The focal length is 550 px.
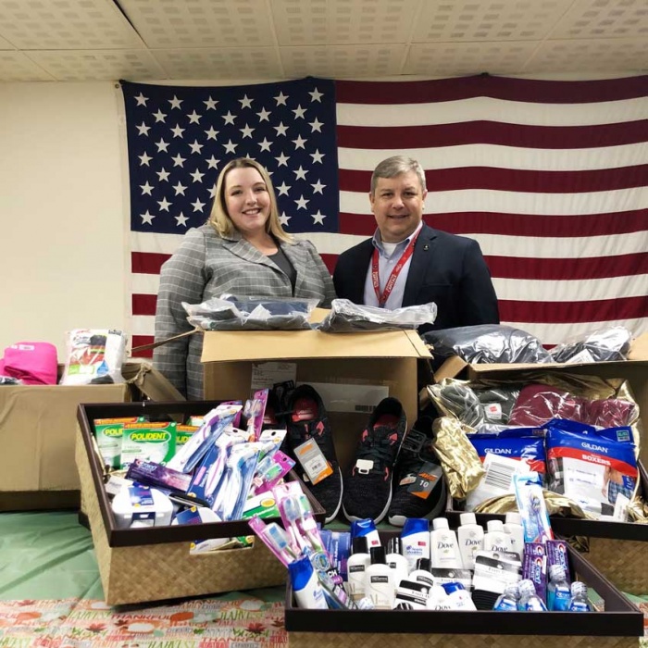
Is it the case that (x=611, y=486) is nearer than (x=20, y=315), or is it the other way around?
(x=611, y=486)

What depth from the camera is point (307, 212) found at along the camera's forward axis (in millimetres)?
3152

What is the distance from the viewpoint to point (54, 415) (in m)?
1.40

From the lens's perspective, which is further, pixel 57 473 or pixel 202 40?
pixel 202 40

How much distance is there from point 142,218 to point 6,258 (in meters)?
0.84

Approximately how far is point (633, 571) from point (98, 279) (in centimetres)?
299

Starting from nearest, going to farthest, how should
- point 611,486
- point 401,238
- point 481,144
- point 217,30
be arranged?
point 611,486, point 401,238, point 217,30, point 481,144

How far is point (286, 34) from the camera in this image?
2.71 metres

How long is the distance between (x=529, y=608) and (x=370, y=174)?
273cm

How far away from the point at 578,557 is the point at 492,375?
0.57 m

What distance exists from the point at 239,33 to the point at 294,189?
83cm

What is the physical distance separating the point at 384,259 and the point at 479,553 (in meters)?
1.32

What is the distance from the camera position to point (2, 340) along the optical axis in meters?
3.22

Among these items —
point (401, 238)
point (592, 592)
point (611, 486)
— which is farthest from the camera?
point (401, 238)

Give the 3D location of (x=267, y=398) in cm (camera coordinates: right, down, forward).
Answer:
(-14, 18, 134)

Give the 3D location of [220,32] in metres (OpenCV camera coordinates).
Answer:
(-0.50, -1.41, 2.68)

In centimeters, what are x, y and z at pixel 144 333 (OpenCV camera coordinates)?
(-103, 6, 318)

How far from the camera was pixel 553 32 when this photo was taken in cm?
274

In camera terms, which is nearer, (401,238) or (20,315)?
(401,238)

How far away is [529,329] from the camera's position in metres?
3.22

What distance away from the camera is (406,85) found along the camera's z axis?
10.3 ft

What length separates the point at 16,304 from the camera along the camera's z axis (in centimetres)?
323

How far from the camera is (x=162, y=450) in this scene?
1182 mm
